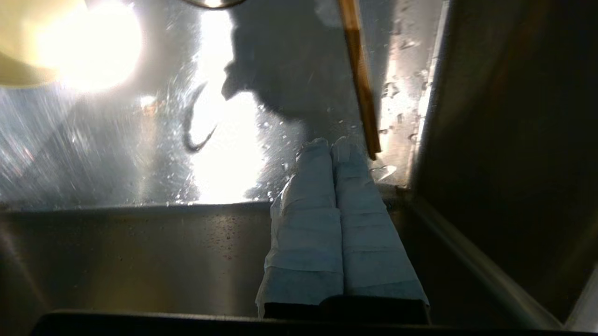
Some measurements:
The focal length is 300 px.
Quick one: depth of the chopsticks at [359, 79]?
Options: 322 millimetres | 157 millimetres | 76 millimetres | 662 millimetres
322 millimetres
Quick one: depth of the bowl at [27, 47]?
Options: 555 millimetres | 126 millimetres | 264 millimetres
264 millimetres
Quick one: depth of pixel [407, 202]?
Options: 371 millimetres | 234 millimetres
371 millimetres
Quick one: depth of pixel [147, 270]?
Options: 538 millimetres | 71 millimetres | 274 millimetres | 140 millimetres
274 millimetres
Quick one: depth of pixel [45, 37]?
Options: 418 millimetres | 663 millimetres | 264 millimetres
264 millimetres
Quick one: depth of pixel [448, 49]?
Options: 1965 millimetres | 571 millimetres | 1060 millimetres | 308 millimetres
308 millimetres
